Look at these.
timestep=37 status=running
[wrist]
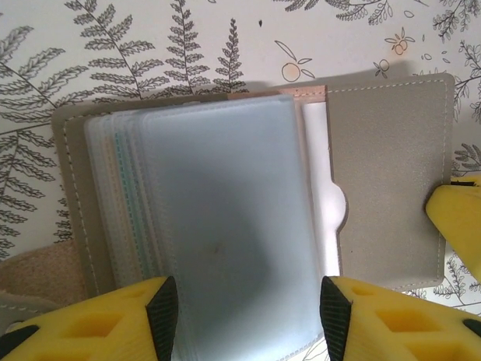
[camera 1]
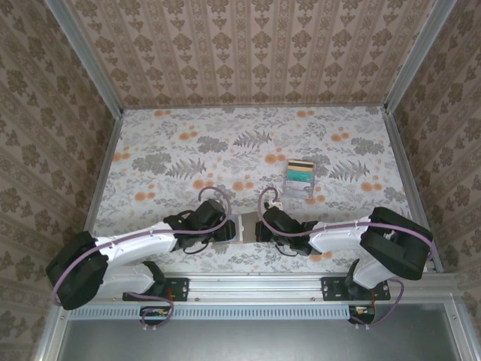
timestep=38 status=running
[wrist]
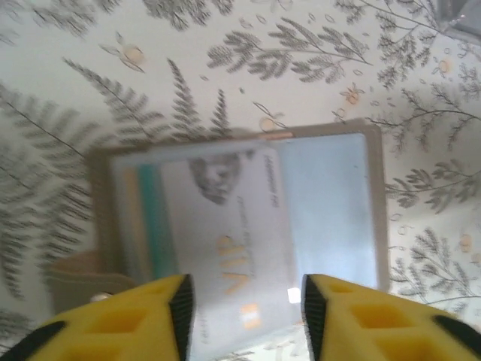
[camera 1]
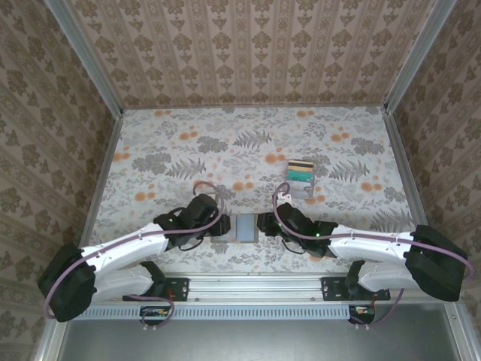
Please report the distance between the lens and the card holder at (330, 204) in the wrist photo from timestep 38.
approx. 16.2 cm
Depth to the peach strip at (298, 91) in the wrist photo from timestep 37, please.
approx. 12.5 cm
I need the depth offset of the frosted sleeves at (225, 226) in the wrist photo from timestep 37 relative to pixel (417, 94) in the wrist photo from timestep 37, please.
approx. -2.9 cm
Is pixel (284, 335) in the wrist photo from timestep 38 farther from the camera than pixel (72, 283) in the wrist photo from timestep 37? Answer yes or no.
yes
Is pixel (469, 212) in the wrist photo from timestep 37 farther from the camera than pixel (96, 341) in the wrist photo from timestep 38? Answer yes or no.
yes
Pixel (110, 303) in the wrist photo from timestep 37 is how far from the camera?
approx. 7.4 cm
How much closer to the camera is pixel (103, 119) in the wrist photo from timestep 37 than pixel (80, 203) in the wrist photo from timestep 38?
3.0 cm
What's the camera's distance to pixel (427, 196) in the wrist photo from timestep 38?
approx. 20.6 cm
